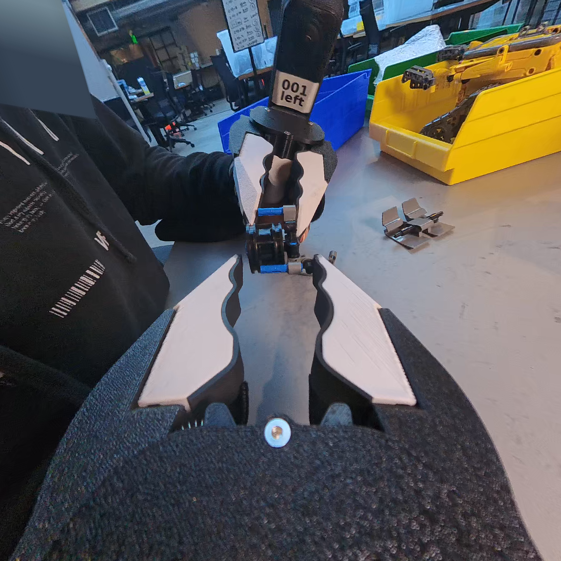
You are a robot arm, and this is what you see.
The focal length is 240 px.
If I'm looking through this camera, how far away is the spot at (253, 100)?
Approx. 2.825 m.
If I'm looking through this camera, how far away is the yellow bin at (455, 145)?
Approx. 0.268 m.
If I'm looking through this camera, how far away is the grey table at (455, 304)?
Approx. 0.192 m.
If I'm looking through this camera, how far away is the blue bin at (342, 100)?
Approx. 0.442 m.
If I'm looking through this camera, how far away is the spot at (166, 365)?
Approx. 0.070 m.
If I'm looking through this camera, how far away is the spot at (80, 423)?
Approx. 0.057 m.
